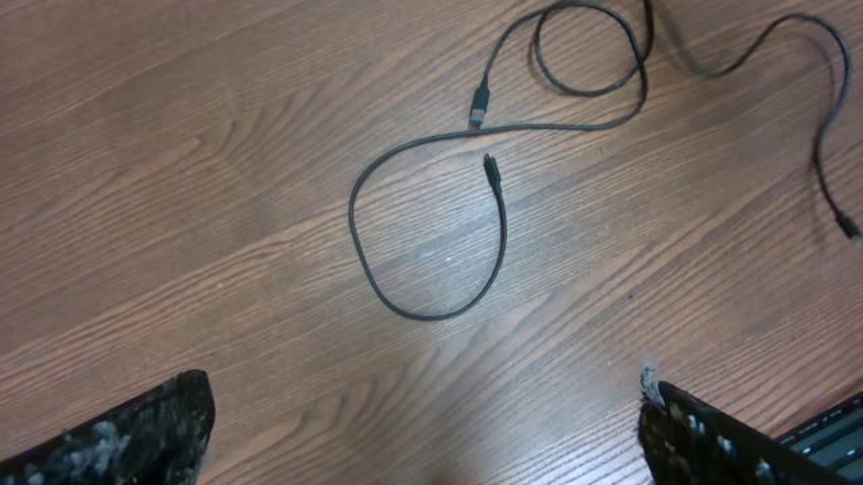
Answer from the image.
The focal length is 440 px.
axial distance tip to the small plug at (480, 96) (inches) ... 14.9
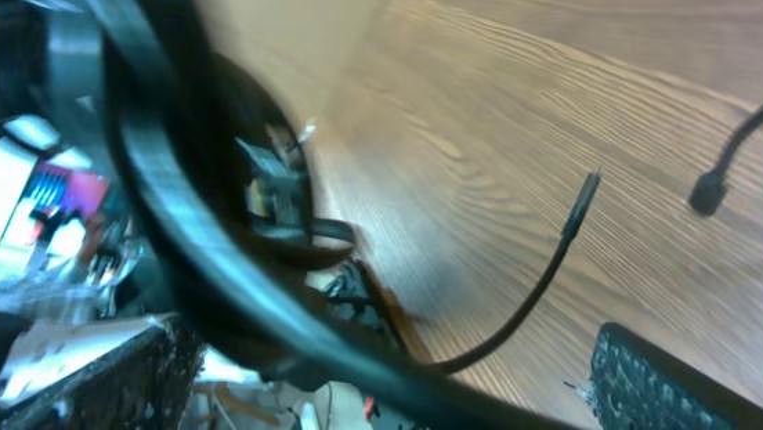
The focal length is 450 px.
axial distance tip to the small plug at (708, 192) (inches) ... 8.6
